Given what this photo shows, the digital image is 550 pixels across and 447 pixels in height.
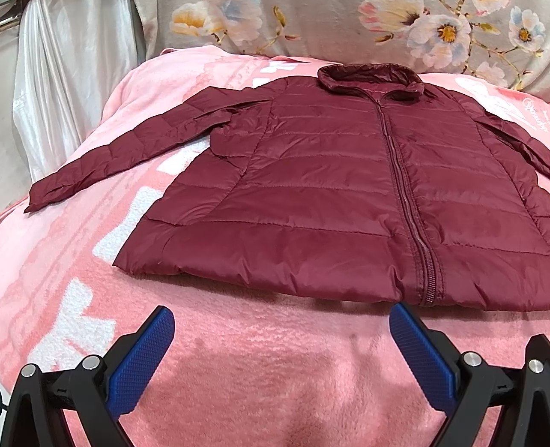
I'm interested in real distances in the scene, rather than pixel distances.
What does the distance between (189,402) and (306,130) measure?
0.338 metres

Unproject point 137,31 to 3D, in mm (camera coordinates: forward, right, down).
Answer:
(558, -419, -584)

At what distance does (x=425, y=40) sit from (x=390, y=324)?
2.592 ft

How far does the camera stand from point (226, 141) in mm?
350

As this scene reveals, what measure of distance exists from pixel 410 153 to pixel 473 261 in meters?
0.184

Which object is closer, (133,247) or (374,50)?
(133,247)

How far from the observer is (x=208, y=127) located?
1.233 feet

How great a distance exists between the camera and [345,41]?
602mm

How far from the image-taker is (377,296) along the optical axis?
148 mm

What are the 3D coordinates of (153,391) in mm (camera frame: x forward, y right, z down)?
(143, -86, 117)

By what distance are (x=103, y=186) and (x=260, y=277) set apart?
1.024 feet

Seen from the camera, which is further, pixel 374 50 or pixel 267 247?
pixel 374 50

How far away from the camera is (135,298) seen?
7.91 inches

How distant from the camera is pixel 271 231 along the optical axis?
19.5 centimetres

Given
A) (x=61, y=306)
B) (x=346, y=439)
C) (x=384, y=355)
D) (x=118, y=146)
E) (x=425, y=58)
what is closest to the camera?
(x=346, y=439)

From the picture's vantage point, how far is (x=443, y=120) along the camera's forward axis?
1.236 feet

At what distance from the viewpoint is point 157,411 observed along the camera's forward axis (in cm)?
13.3

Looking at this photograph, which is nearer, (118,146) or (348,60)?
(118,146)

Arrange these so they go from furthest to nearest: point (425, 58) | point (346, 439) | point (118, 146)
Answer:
point (425, 58)
point (118, 146)
point (346, 439)

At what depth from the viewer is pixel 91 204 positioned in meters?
0.306

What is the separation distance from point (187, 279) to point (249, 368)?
3.69 inches

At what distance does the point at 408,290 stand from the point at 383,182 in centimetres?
13.8

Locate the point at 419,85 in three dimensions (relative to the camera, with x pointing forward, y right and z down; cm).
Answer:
(44.7, 30.6, -29.8)
